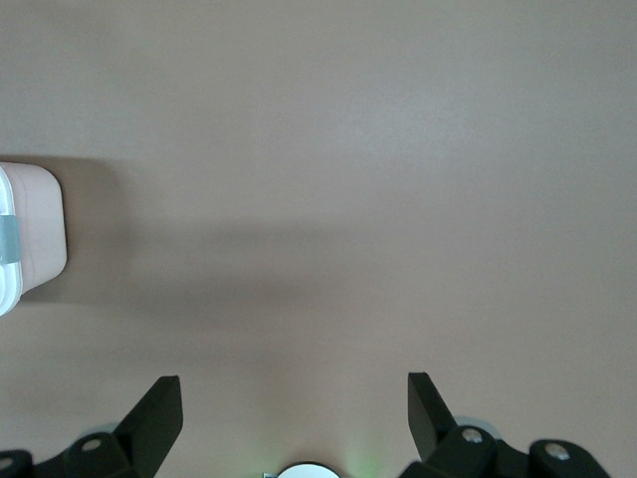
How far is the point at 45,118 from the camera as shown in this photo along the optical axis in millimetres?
629

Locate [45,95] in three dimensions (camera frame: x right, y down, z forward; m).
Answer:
(-0.450, -0.237, 0.622)

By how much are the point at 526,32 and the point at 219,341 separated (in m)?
0.70

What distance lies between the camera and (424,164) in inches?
23.97

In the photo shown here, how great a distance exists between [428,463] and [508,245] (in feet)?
1.98

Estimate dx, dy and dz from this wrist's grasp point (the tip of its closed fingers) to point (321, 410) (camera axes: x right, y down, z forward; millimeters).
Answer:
(13, 251, 537)

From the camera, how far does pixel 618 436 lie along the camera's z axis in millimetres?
675

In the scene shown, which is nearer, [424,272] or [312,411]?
[424,272]

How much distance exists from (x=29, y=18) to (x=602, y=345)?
1073 millimetres

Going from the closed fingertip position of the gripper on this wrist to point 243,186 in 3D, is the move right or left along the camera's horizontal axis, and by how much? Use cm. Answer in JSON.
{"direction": "left", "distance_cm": 11.6}

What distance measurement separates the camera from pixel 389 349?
670mm

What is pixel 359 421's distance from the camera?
70.1 cm

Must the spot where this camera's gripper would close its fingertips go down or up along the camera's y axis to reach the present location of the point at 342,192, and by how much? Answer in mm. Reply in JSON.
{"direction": "up", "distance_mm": 137}

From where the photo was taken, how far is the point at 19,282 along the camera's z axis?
21.00 inches

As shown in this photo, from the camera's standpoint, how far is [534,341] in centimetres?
65.1

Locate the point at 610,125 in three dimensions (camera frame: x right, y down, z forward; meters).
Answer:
(0.442, -0.175, 0.581)

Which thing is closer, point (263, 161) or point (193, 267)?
point (263, 161)

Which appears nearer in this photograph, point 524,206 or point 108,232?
point 524,206

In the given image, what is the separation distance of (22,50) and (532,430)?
42.31 inches

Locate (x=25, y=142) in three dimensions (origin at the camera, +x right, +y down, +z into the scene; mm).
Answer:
(-495, -164, 639)

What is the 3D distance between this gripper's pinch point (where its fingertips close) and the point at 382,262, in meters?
0.49

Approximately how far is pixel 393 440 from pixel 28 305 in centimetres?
71.3

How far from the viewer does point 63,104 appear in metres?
0.62

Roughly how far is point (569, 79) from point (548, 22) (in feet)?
0.29

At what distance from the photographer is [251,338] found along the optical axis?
2.238 feet
